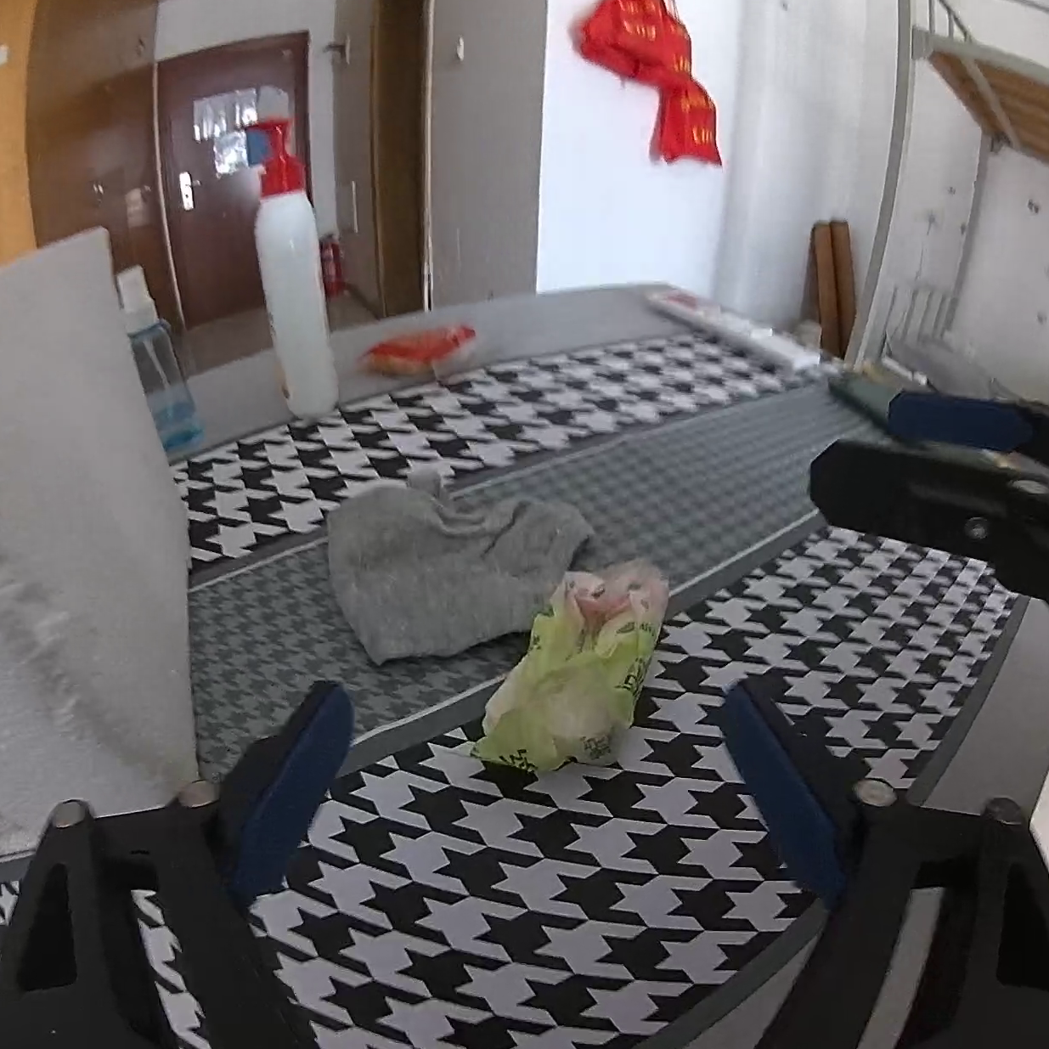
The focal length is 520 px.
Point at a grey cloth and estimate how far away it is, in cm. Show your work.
Location: (430, 572)
Opposite edges: (331, 577), (578, 550)
Size in pixels = sqrt((578 - 331)**2 + (577 - 550)**2) = 248 px
Actual size ~ 10.0 cm
Depth = focal length * actual size / size in pixels = 520 * 10.0 / 248 = 21.0 cm
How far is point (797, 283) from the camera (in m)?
1.826
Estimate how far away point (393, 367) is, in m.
0.347
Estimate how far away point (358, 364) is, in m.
0.372
